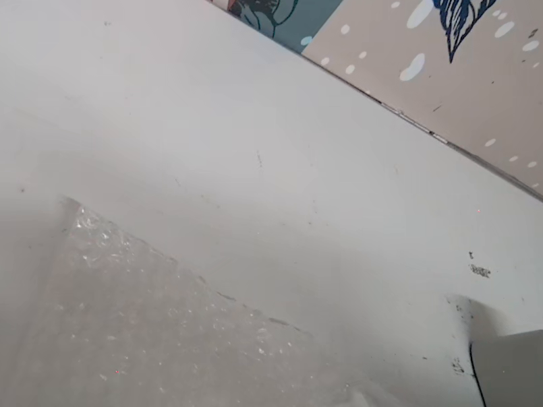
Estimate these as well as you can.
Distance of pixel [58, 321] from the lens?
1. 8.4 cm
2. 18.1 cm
2.
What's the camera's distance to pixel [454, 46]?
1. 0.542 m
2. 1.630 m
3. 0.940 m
1.
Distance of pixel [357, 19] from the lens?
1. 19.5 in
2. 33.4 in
1.
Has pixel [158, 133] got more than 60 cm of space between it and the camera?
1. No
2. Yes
1.
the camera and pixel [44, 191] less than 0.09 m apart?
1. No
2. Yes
1.
